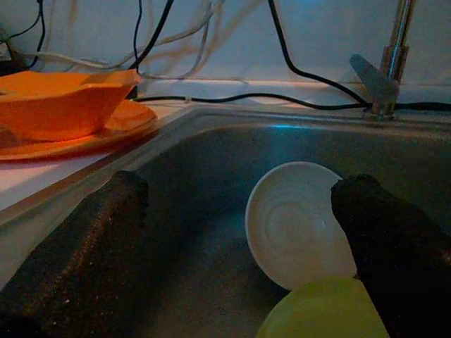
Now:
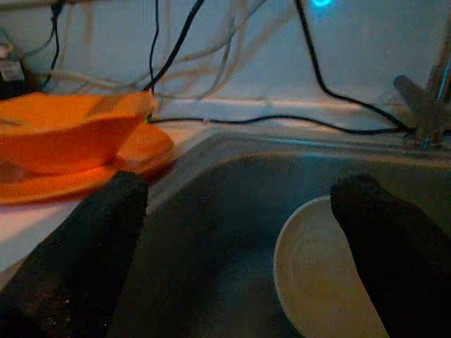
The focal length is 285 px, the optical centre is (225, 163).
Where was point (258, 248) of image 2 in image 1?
[234, 211]
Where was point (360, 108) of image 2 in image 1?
[325, 86]
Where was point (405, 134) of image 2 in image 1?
[364, 108]
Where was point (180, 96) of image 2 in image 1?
[163, 76]
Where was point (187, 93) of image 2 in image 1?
[170, 73]
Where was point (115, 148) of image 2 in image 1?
[103, 120]
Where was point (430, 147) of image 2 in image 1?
[383, 119]
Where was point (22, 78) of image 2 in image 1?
[9, 59]
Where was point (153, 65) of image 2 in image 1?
[137, 47]
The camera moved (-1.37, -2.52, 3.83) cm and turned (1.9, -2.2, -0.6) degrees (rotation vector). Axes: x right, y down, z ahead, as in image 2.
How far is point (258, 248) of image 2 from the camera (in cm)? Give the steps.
Same point in image 1: (234, 211)
Lens distortion: small
With the camera's turn undone = (234, 211) rotated by (-1.9, 2.2, 0.6) degrees = (245, 221)
Disparity in y = 221 − 248 = -27 px
Pixels from centre = 221 − 163 = 58 px
Depth = (focal length × move down − pixels from centre × move ahead) ÷ disparity = (285 × (-2.52) − 58 × 3.83) ÷ (-27) = (-718.2 − 222.14) ÷ (-27) = -940.34 ÷ (-27) = 34.8 cm
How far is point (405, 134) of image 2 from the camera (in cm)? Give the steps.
Same point in image 1: (364, 108)
Lens distortion: small
With the camera's turn undone = (364, 108) rotated by (-1.9, 2.2, 0.6) degrees = (377, 118)
Disparity in x = 377 − 405 = -28 px
Pixels from centre = 377 − 225 = 152 px
Depth = (focal length × move right − pixels from centre × move ahead) ÷ disparity = (285 × (-1.37) − 152 × 3.83) ÷ (-28) = (-390.45 − 582.16) ÷ (-28) = -972.61 ÷ (-28) = 34.7 cm
